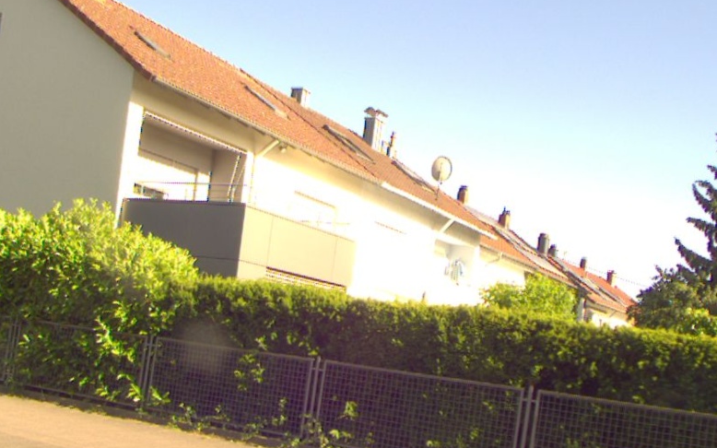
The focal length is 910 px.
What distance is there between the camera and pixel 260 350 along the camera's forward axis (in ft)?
35.5

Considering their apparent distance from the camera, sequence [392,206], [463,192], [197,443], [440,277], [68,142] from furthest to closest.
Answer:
[463,192] → [440,277] → [392,206] → [68,142] → [197,443]

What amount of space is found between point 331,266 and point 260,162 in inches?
163

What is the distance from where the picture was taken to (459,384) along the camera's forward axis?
31.6 feet

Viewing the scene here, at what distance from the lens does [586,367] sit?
916cm

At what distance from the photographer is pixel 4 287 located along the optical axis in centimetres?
1287

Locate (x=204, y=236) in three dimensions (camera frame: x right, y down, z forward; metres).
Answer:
(-2.94, 0.22, 17.24)

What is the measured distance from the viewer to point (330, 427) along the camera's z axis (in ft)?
34.9

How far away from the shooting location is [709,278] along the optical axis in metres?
45.7

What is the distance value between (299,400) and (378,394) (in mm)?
1111

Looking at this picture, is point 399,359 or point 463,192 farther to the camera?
point 463,192

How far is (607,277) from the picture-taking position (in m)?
73.6

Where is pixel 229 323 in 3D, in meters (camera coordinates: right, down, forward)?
(-1.58, 1.17, 11.09)

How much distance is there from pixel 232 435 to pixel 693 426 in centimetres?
513

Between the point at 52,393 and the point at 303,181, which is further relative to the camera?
the point at 303,181

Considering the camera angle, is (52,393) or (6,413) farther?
(52,393)

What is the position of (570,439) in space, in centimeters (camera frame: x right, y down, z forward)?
(216, 210, 915)

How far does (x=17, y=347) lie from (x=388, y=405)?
5.75m

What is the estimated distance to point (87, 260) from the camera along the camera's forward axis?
40.6ft

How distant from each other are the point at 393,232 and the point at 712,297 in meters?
23.2

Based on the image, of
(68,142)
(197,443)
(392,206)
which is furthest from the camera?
(392,206)

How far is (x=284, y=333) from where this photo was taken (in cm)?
1084

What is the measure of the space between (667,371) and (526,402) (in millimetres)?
1393
